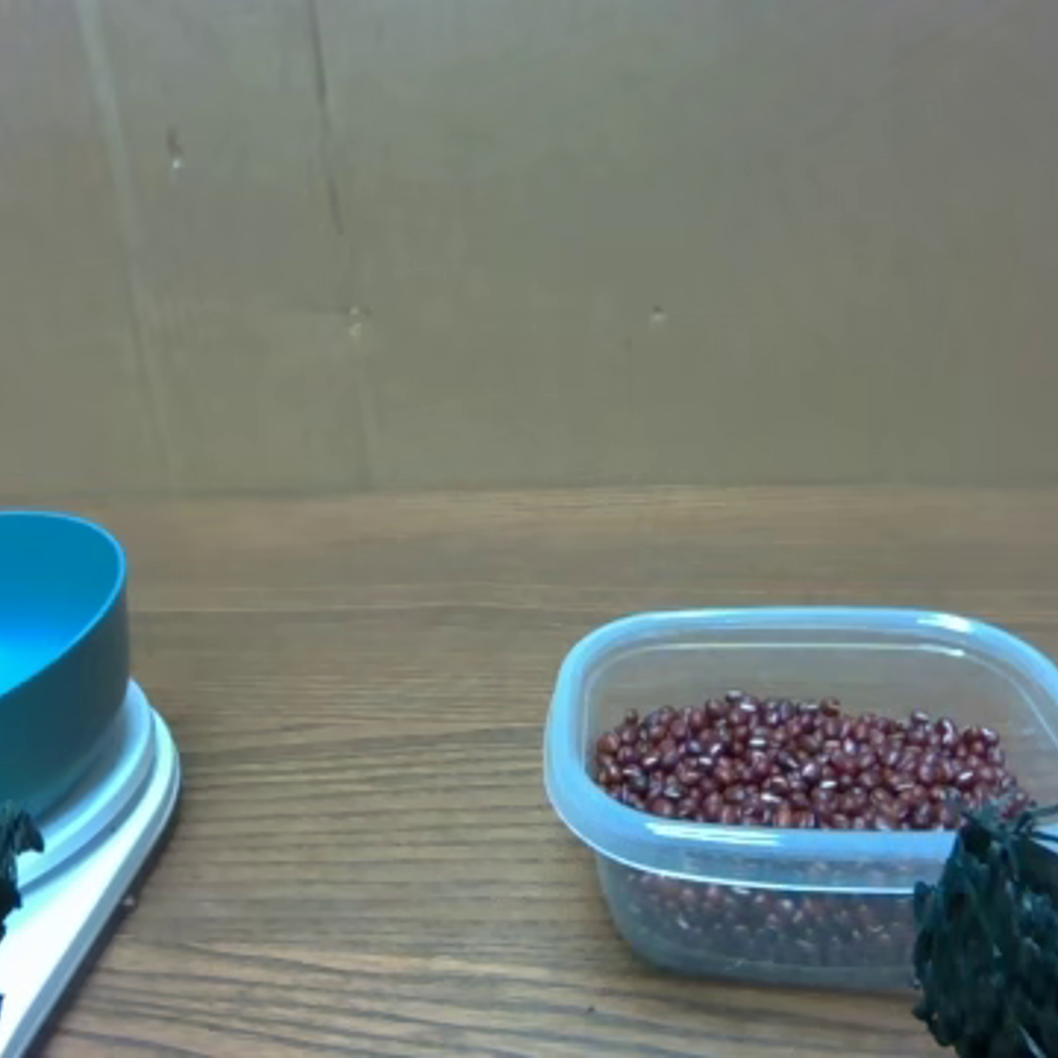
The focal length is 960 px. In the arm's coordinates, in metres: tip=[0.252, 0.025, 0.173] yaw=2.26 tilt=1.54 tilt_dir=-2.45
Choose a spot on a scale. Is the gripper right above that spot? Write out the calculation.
Scale: pixel (101, 833)
Spot straight below the gripper: below the image
Gap right in the image: about -0.144 m
Gap up in the image: about 0.177 m
Image right, in the arm's axes = (cos(yaw), sin(yaw)) = (cos(2.26), sin(2.26)) = (-0.636, 0.772)
Image up, in the arm's axes = (-sin(yaw), cos(yaw)) = (-0.772, -0.636)
Move = gap right * image right + gap up * image up = -0.144 * (-0.636, 0.772) + 0.177 * (-0.772, -0.636) = (-0.045, -0.224) m
Goal = tip + move = (0.252, 0.025) + (-0.045, -0.224) = (0.207, -0.199) m
Length of the move = sqrt((-0.045)^2 + (-0.224)^2) = 0.228 m
Lined up (within 0.02 m)? 0.228 >= 0.02, so no
